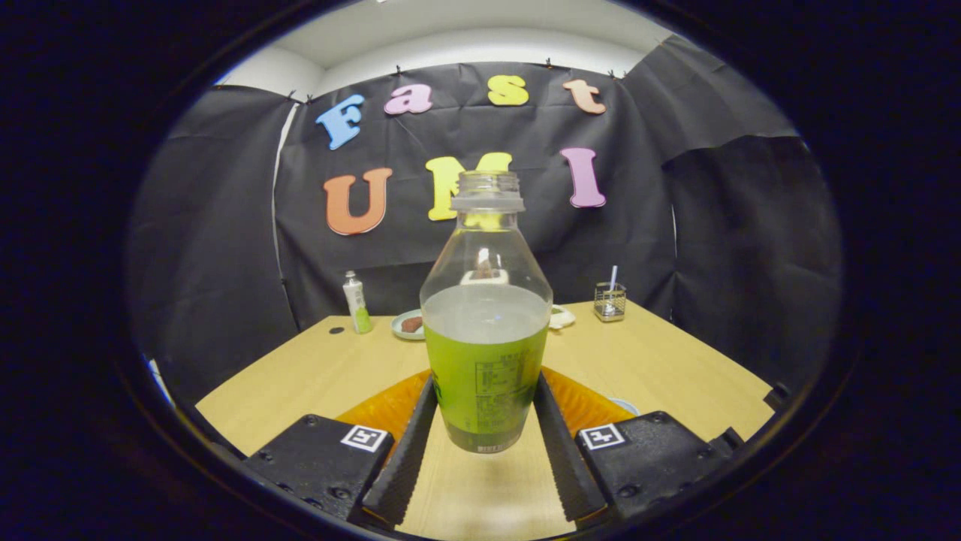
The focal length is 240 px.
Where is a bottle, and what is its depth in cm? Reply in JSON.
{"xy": [485, 291], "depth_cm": 9.6}
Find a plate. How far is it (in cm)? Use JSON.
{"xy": [415, 335], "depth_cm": 56.8}
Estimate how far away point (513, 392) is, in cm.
10.4
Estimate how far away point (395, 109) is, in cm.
72.0
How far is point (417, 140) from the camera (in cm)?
78.0
